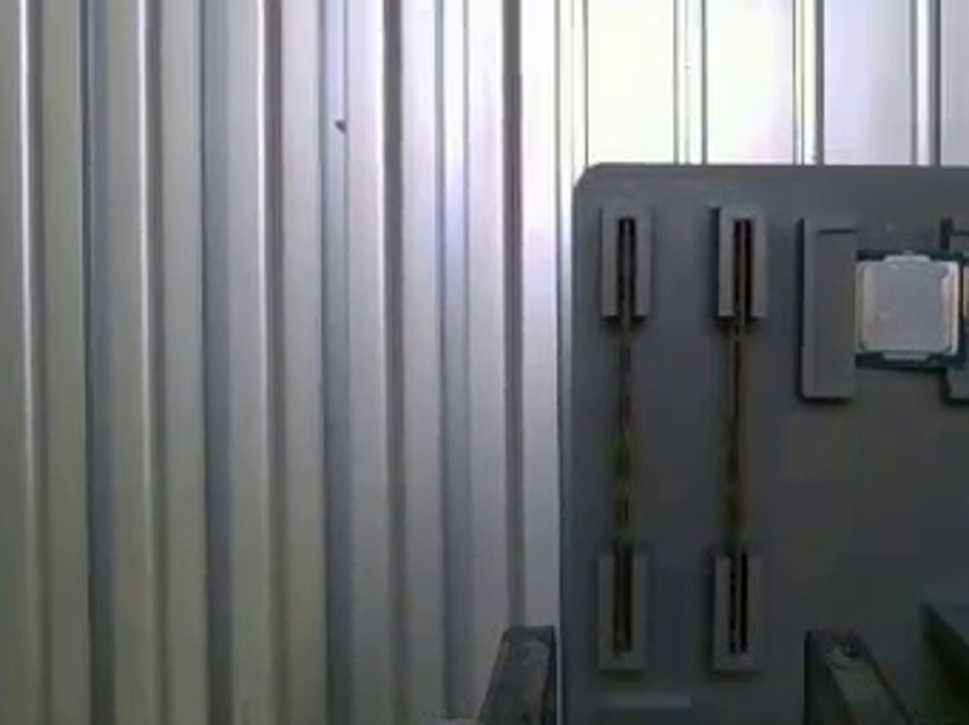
Prompt: Can you estimate how wide the small square silver processor chip actually is, in centimeters?
Response: That'd be about 3.4 cm.

Prompt: What's the camera depth reading for the ram, in centimeters?
Response: 36.2 cm or so.

Prompt: How far do you reckon the ribbed aluminium table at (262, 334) is from the ram at (734, 444), in centimeters?
Response: Around 15.9 cm, point to point.

